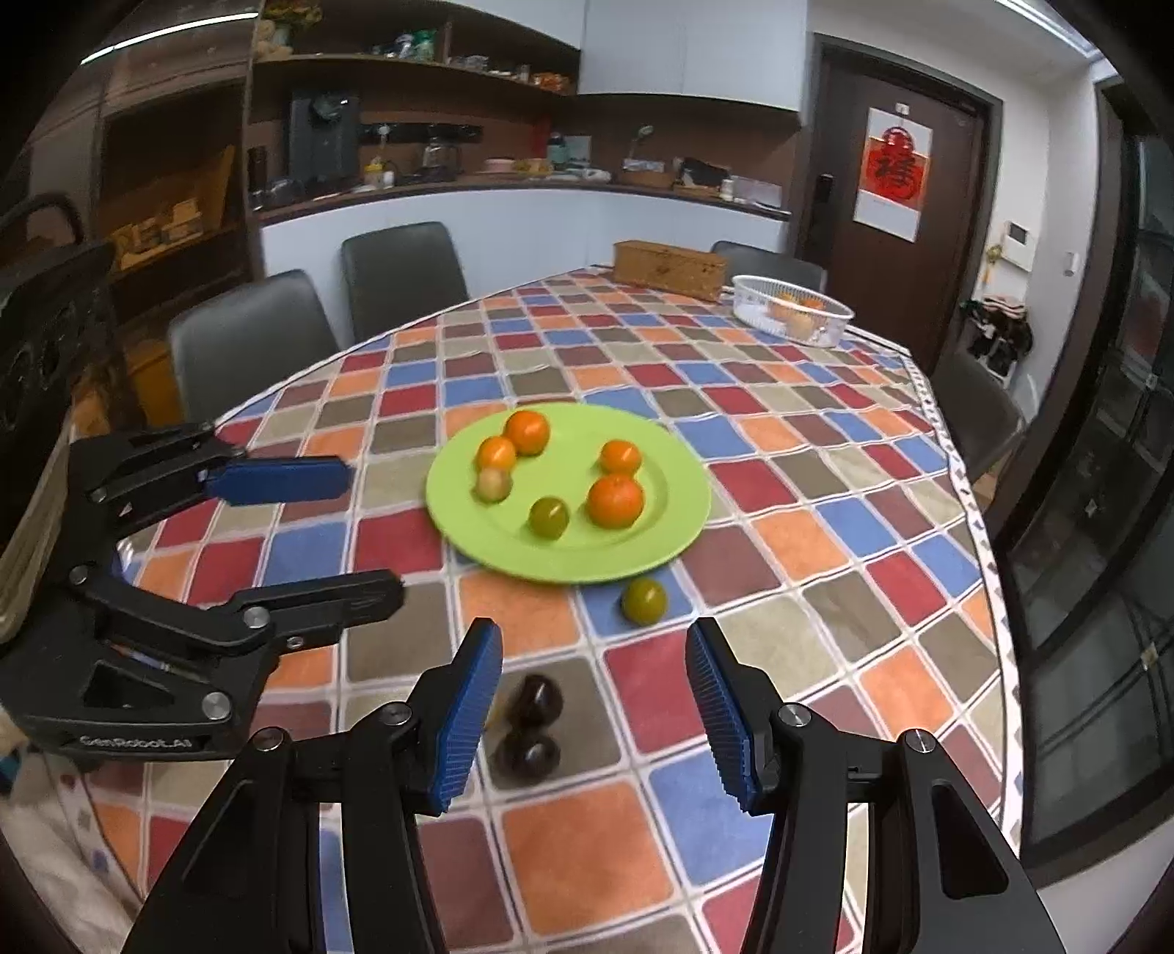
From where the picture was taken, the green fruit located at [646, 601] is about 0.26 meters away.
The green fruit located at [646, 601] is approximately 0.03 meters in width.
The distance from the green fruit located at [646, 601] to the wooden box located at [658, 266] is 0.89 meters.
